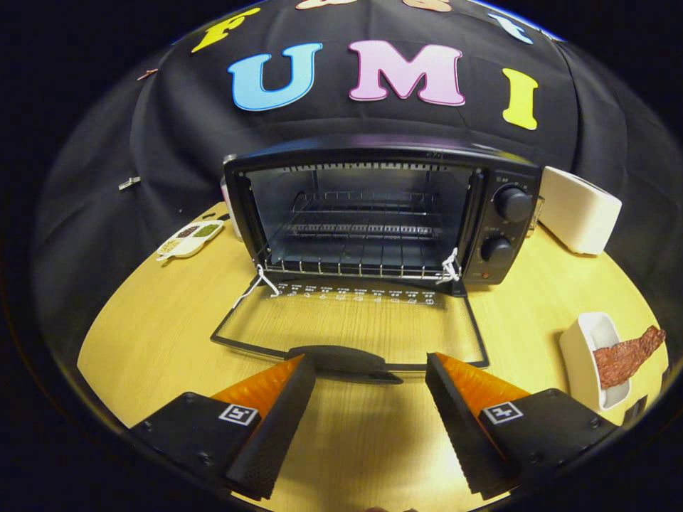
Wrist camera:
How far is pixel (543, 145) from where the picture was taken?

496 mm

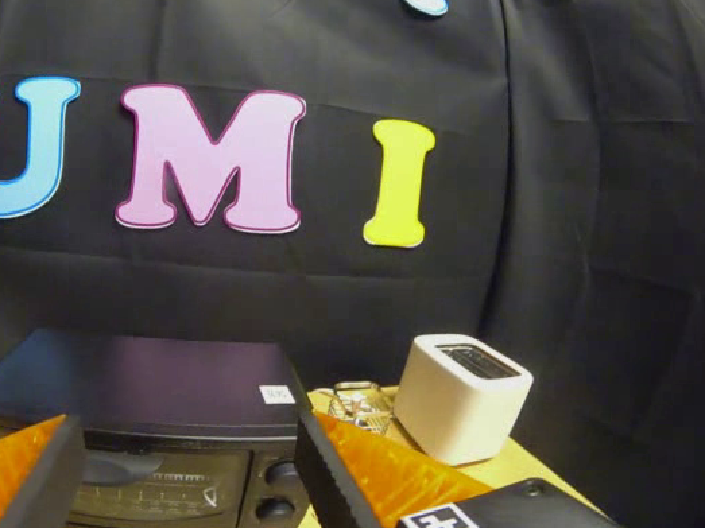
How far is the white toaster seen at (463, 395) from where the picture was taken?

561 mm

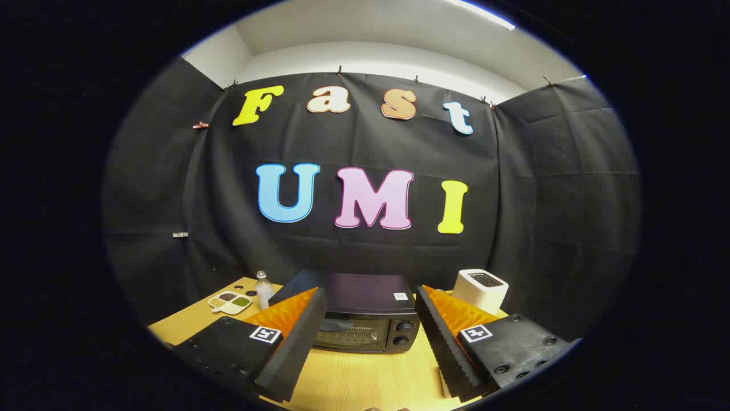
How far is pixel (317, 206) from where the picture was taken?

818 mm

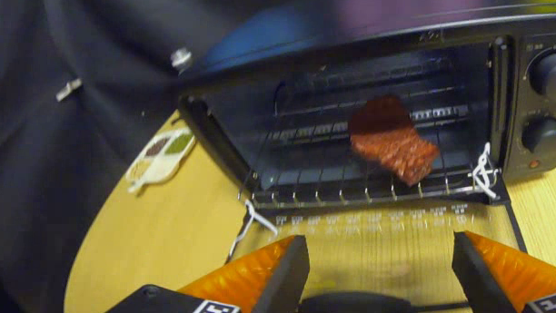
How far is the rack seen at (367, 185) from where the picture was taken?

250 mm

